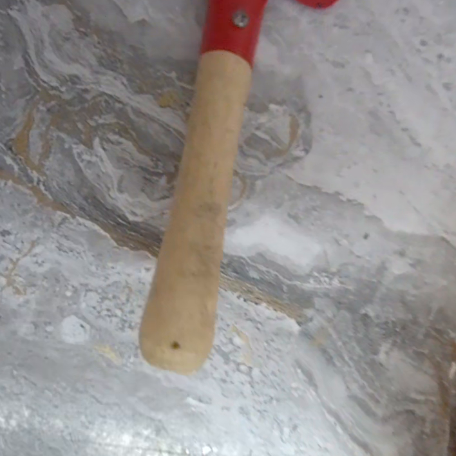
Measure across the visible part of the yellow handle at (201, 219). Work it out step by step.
Real size ≈ 8.8 cm
Edges: (168, 369), (238, 56)
Size in pixels = √((238 − 168)² + (369 − 56)²) = 321 px
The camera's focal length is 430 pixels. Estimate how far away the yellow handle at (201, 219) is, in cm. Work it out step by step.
Distance from the camera = focal length × real size ÷ size in pixels = 430 × 8.8 ÷ 321 = 11.8 cm
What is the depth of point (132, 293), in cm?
15.8
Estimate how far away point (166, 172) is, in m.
0.151
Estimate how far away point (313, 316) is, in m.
0.171
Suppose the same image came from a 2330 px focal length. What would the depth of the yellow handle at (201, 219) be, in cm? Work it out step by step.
Distance from the camera = focal length × real size ÷ size in pixels = 2330 × 8.8 ÷ 321 = 63.9 cm
